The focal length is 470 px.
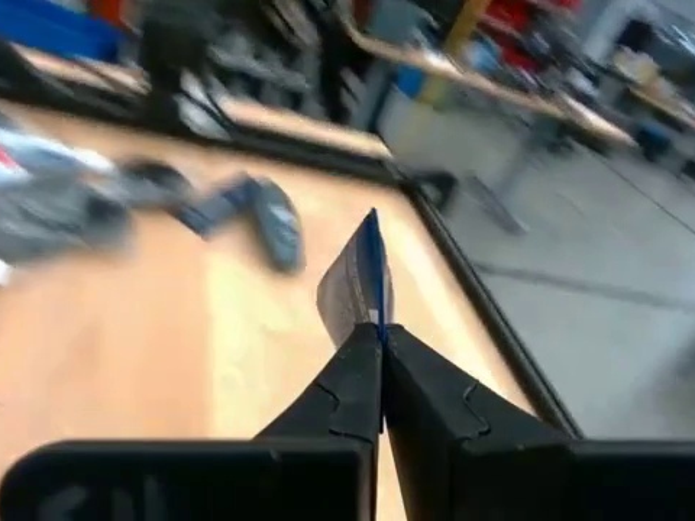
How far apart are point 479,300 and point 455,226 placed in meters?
2.260

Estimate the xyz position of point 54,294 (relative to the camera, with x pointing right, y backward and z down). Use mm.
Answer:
(-219, -339, 25)

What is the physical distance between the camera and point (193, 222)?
0.462 meters

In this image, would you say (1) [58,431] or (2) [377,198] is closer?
(1) [58,431]

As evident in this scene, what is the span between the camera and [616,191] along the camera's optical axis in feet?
15.037

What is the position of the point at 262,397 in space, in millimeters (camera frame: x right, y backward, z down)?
(-63, -340, 100)

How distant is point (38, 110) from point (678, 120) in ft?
18.994

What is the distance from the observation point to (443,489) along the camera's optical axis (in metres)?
0.063

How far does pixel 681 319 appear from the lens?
2.862m

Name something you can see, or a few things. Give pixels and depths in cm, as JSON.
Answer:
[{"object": "table", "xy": [83, 361], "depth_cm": 30.7}]

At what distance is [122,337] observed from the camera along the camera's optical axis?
0.332 metres

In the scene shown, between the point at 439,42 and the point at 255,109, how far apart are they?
2.001 meters

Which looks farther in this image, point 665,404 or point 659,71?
point 659,71

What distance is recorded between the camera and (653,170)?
5.159 metres

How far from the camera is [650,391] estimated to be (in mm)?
2124

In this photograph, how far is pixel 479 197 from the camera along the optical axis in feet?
10.642

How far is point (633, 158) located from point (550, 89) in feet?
10.726

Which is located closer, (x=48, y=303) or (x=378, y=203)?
(x=48, y=303)
